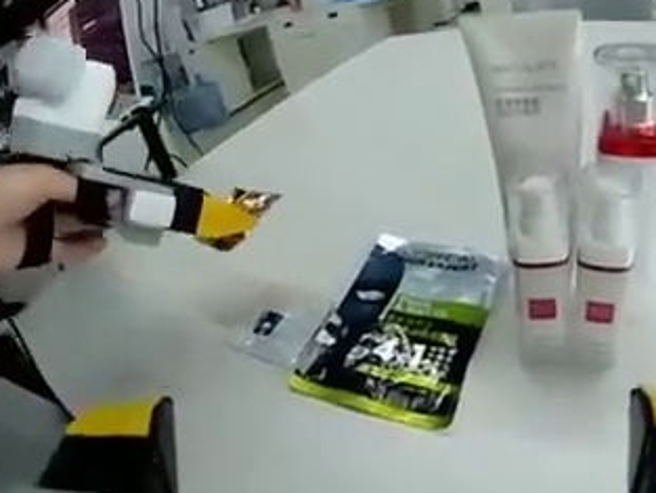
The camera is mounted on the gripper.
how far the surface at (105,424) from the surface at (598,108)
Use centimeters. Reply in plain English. The real-world distance between the surface at (105,424) and the surface at (598,108) is approximately 23.3 cm.
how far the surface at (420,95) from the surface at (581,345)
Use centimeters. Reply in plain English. The real-world distance between the surface at (420,95) and the surface at (581,345) is approximately 55.6 cm.
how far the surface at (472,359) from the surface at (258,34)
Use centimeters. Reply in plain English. The real-world distance between the surface at (472,359) and the surface at (258,34) is approximately 385.7 cm.
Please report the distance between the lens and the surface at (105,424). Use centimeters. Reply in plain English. The estimated depth of the surface at (105,424) from the camera is 9.1 cm.
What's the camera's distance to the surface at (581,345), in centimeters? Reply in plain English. In camera coordinates, the surface at (581,345) has a depth of 20.5 cm.
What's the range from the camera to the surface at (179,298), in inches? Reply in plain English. The camera sees the surface at (179,298) at a depth of 16.3 in.
